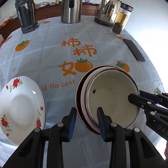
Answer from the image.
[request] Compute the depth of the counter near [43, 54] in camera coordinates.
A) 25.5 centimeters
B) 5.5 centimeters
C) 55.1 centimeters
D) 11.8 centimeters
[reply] A
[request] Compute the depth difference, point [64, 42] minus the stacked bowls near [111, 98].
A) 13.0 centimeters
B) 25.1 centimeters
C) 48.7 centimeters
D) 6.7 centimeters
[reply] A
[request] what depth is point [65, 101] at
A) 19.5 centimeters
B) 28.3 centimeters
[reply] A
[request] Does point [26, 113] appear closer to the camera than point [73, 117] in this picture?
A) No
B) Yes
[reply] A
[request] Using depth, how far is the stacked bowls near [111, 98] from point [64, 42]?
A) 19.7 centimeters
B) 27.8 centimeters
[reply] B
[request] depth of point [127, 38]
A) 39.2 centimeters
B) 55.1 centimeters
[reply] A
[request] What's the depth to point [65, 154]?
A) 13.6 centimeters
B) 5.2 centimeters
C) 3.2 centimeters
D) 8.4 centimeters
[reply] A
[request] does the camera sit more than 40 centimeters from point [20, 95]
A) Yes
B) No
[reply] B
